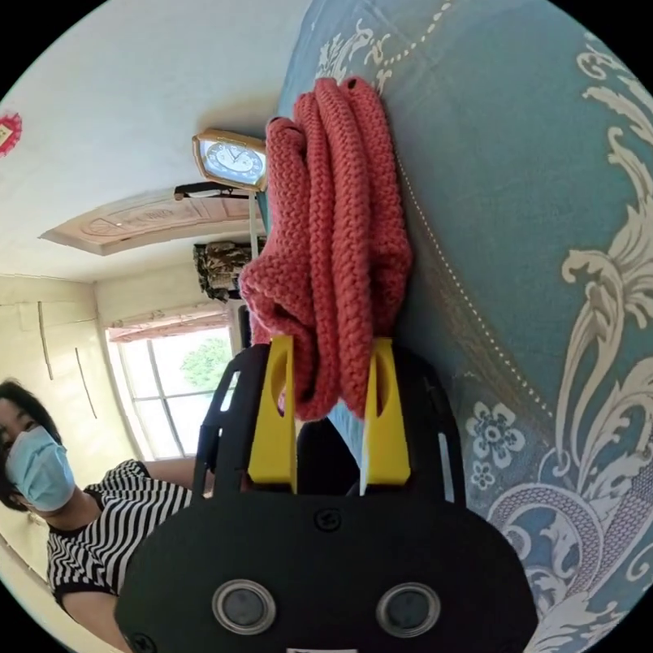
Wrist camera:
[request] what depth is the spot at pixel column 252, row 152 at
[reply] It's 0.755 m away.
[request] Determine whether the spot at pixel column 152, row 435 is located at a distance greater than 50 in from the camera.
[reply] Yes
